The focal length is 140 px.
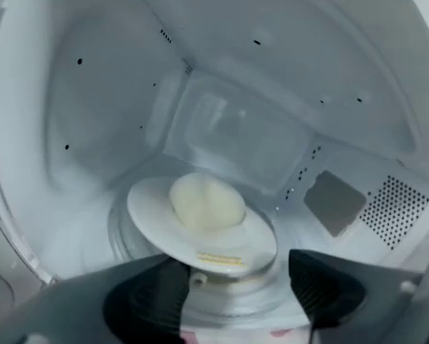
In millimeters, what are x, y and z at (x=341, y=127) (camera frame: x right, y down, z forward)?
(196, -75, 164)

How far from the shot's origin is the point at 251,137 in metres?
0.285

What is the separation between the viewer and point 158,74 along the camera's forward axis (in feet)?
0.569

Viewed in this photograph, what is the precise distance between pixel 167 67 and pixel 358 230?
0.337 metres

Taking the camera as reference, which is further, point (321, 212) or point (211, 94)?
point (211, 94)

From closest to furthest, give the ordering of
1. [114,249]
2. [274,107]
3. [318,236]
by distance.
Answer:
1. [114,249]
2. [318,236]
3. [274,107]

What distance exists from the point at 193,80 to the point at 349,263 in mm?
319

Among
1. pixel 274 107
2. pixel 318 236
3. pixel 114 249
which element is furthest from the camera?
pixel 274 107

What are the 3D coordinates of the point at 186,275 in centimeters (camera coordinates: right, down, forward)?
(-1.9, 6.5, 7.7)

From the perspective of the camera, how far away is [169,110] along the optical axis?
0.827ft

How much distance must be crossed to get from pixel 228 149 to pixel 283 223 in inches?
7.23

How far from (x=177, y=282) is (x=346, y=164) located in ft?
0.856

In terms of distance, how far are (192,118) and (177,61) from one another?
0.365ft

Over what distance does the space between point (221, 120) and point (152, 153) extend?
148 mm

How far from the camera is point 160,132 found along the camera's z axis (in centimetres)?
26.0

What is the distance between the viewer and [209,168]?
31.0 centimetres

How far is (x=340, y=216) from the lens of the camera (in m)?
0.144

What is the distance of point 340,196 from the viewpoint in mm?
156

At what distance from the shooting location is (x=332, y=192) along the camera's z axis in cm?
17.4

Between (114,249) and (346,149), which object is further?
(346,149)

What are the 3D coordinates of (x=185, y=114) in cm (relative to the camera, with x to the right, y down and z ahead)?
(-6.0, -11.5, 27.5)

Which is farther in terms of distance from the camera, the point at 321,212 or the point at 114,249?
the point at 321,212

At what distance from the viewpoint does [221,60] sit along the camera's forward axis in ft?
0.590
